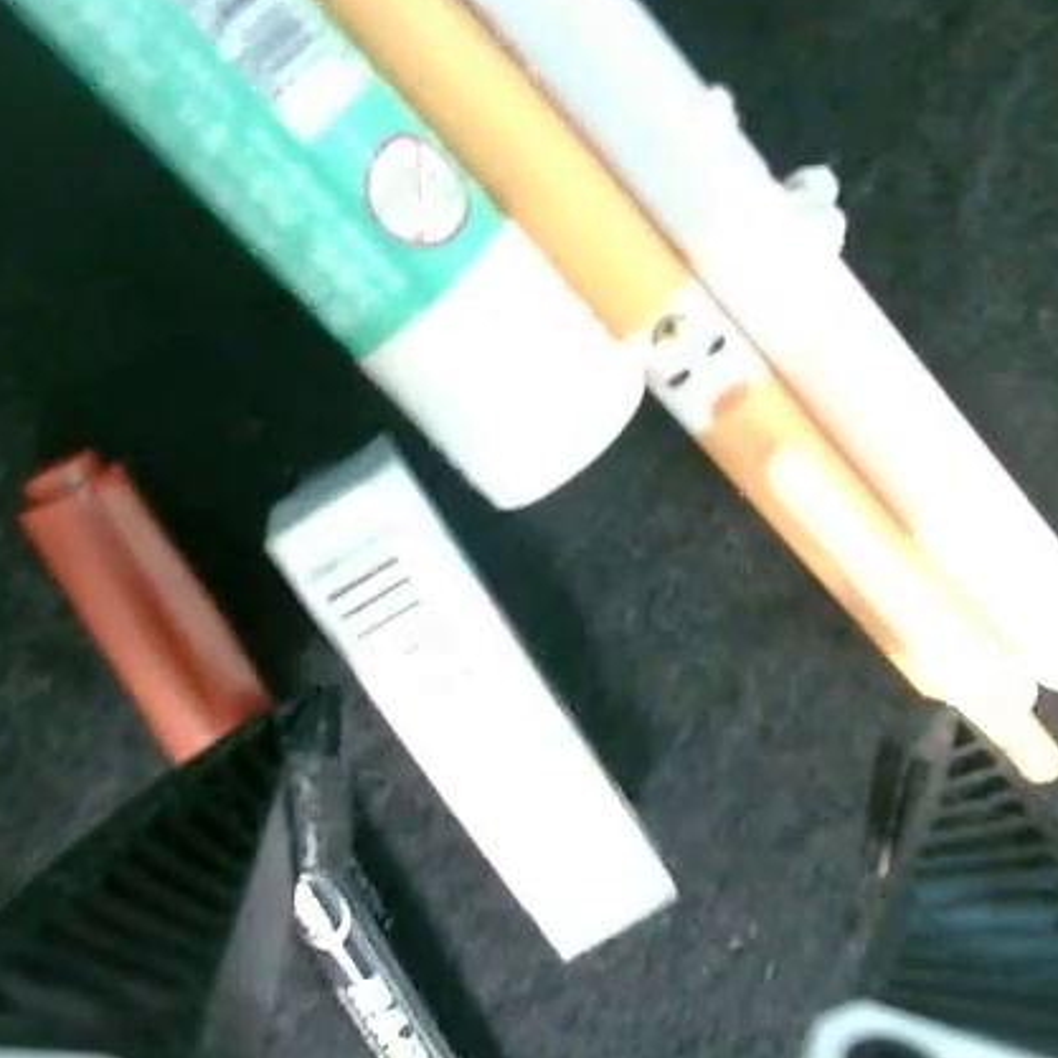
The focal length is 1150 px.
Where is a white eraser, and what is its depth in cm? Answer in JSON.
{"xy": [359, 544], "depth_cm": 12.8}
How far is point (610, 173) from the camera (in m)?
0.123
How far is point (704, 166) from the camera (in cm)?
12.3
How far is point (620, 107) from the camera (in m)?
0.120
